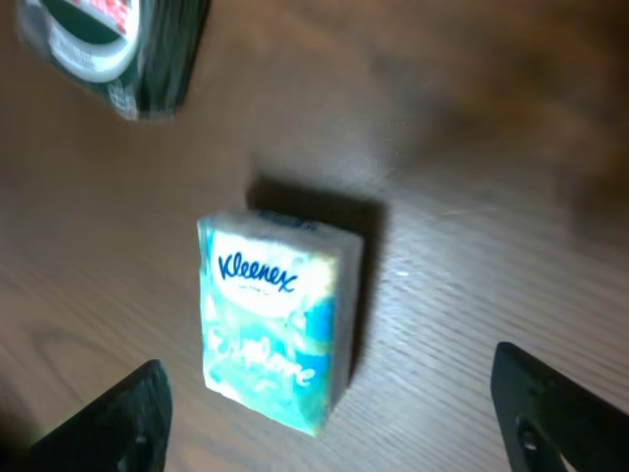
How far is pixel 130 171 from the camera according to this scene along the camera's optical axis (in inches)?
7.50

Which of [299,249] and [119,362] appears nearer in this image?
[299,249]

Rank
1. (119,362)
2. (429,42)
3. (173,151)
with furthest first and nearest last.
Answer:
1. (119,362)
2. (173,151)
3. (429,42)

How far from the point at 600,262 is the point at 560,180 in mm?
26

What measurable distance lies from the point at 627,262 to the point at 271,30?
12.8 centimetres

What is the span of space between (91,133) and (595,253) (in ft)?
0.669

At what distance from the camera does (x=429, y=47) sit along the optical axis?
0.395 ft

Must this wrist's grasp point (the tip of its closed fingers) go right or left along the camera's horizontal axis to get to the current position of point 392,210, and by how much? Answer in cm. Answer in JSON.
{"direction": "right", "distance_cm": 2.5}

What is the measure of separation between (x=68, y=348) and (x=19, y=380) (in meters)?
0.088

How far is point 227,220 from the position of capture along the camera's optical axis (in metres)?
0.146

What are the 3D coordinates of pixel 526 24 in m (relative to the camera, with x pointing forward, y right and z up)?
(0.109, 0.055, 0.055)

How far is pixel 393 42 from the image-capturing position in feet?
0.408

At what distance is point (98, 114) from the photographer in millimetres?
189

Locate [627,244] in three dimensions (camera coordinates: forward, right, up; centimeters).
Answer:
(11.4, 8.5, -0.2)

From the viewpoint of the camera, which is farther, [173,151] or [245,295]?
[173,151]

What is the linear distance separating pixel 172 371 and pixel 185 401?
0.018 m

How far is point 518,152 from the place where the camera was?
11.9 cm

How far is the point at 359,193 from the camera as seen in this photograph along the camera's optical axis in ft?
0.474

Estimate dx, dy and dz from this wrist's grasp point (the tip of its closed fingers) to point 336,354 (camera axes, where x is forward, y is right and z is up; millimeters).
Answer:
(49, 6, -6)

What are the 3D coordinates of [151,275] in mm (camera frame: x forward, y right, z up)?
(207, -79, -19)

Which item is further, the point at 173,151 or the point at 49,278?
the point at 49,278

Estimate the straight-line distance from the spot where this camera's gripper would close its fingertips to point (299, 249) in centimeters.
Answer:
4.7

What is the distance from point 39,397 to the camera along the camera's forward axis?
0.307m

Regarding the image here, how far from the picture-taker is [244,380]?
15.4 cm

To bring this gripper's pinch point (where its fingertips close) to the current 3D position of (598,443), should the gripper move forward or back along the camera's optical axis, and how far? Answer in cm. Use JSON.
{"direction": "back", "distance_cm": 3.4}

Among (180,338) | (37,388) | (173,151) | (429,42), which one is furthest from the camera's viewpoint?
(37,388)

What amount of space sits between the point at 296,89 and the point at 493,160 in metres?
0.067
